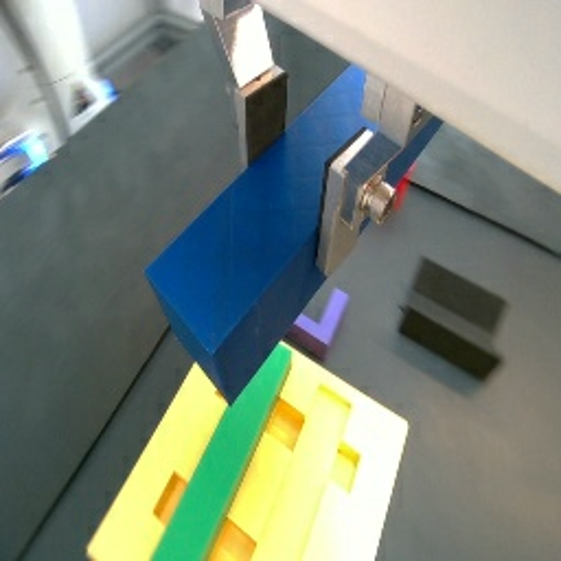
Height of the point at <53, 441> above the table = 3 cm
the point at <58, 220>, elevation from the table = 13 cm
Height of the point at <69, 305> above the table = 9 cm
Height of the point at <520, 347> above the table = 0 cm
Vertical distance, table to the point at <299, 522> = 5 cm
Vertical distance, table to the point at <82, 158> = 15 cm
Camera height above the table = 41 cm
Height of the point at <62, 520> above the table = 0 cm
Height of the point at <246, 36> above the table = 34 cm
